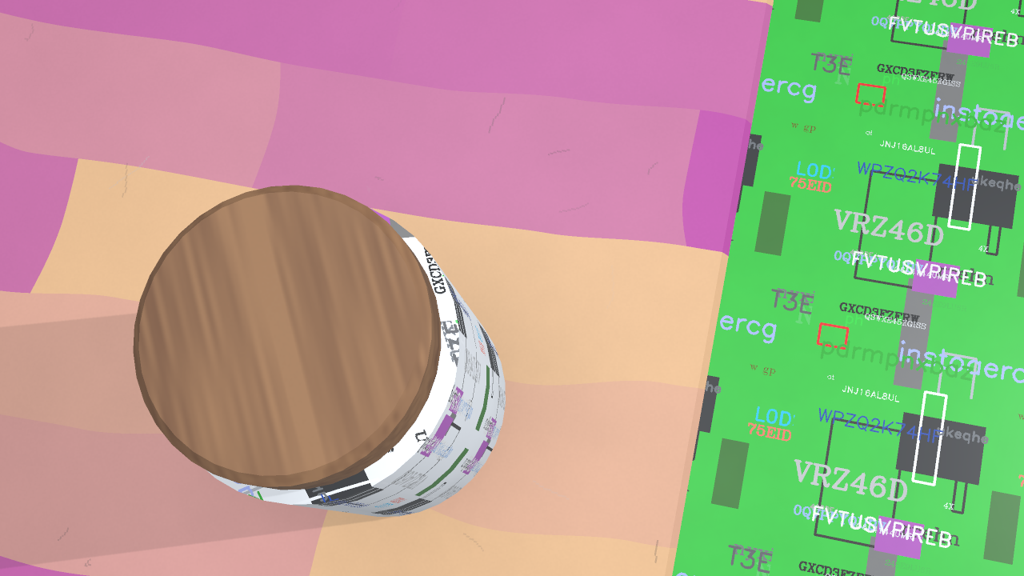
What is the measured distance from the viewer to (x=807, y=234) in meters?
1.291

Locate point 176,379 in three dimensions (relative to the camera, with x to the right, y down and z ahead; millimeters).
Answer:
(-66, 18, 235)

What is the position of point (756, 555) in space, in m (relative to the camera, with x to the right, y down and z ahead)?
(0.249, 0.273, 1.225)

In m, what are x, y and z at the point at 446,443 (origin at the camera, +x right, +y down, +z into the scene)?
(-0.015, 0.035, 0.268)

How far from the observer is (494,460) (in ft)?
1.098

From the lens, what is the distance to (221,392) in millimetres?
234

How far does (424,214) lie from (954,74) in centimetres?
110.6

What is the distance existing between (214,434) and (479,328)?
0.286 ft

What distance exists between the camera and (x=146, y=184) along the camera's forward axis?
14.35 inches

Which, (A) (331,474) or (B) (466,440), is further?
(B) (466,440)

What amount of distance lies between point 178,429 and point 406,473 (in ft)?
0.163

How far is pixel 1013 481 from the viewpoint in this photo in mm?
1213

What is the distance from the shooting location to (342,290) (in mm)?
235

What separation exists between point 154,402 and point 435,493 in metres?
0.092

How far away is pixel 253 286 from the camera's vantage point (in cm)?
23.8

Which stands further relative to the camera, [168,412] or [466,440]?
[466,440]

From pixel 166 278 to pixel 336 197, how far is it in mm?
38

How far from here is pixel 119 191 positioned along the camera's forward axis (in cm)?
36.5

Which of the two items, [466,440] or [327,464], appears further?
[466,440]

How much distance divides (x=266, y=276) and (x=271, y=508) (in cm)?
12.1

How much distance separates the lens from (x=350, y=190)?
357 mm
